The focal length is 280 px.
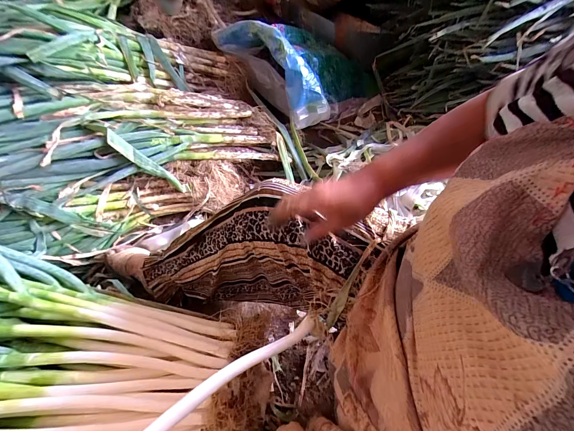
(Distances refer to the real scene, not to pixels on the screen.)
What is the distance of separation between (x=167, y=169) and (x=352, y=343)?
0.624 m

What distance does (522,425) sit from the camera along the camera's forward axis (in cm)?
12.9

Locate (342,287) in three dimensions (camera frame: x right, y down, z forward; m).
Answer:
(0.083, 0.105, 0.408)

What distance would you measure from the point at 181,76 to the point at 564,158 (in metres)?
0.901

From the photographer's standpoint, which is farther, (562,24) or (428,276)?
(562,24)

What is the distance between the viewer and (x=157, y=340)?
49.4 centimetres

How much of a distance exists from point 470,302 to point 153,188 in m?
0.727

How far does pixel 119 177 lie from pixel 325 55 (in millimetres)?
688

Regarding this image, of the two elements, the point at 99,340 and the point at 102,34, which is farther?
the point at 102,34

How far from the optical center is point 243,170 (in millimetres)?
848

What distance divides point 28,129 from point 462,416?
94.0 cm

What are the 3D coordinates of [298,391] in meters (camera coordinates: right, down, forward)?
(0.026, 0.360, 0.580)

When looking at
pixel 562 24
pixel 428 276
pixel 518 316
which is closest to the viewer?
pixel 518 316

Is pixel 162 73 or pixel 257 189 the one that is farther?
pixel 162 73

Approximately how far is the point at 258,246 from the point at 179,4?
0.881 metres

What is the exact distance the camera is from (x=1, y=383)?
43.7 centimetres

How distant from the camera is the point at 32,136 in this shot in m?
0.681

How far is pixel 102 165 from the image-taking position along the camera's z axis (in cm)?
70.3

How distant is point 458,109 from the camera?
1.126 ft

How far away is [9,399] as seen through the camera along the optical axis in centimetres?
41.8

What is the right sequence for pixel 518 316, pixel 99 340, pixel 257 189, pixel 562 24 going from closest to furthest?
pixel 518 316
pixel 257 189
pixel 99 340
pixel 562 24

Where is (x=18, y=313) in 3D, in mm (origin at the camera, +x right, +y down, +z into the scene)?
(-469, 171, 516)

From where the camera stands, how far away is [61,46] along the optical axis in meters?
0.695
